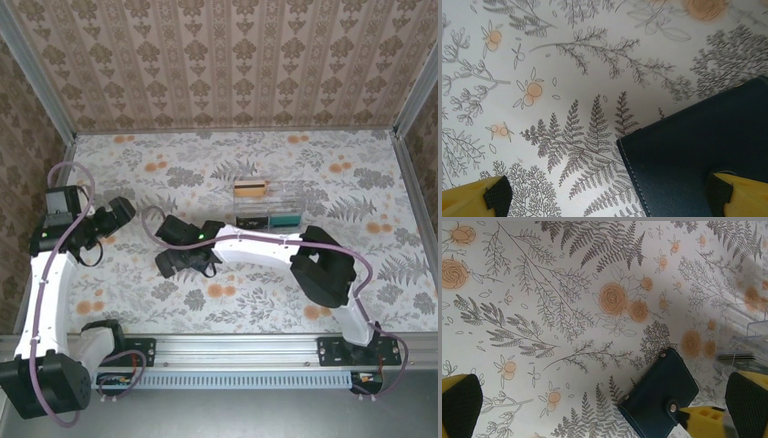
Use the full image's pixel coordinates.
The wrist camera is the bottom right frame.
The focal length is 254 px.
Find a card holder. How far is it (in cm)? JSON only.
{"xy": [658, 399], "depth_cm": 30.8}
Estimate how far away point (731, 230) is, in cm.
43.8
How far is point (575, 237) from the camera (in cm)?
29.4
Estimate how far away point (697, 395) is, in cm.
36.7
